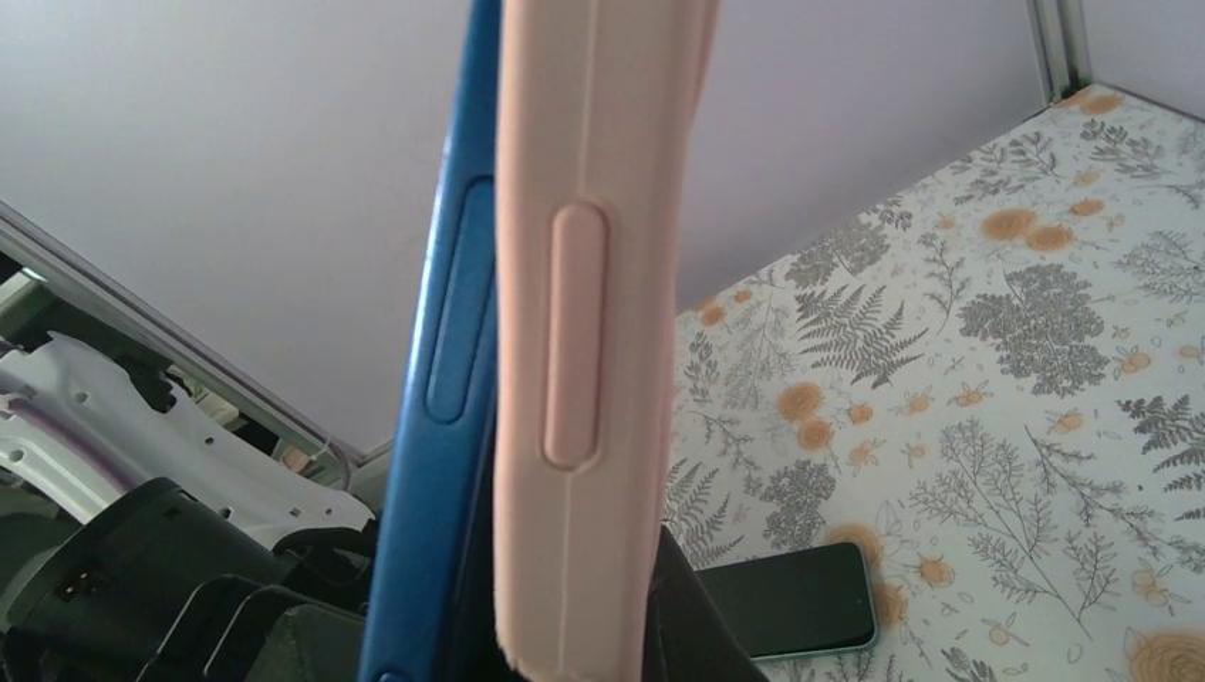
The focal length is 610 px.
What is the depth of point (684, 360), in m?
0.656
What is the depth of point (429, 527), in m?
0.063
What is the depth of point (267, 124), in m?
0.618
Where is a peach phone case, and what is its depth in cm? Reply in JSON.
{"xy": [604, 57], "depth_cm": 4.2}
